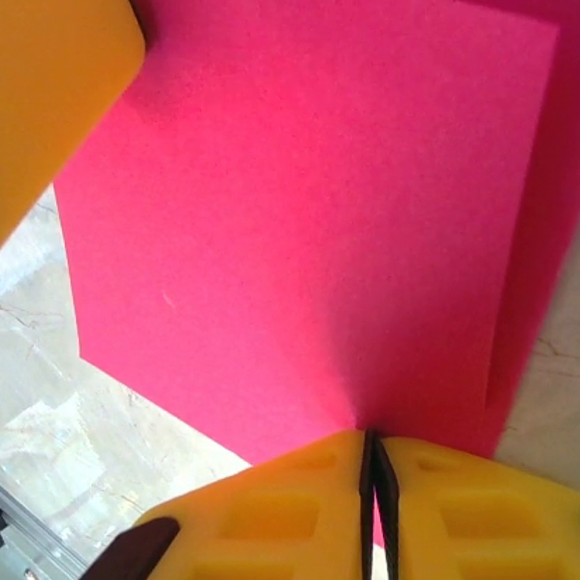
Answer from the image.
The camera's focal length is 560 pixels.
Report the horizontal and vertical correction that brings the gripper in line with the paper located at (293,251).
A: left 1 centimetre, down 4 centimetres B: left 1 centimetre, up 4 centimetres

B

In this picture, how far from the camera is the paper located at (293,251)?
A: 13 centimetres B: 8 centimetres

B

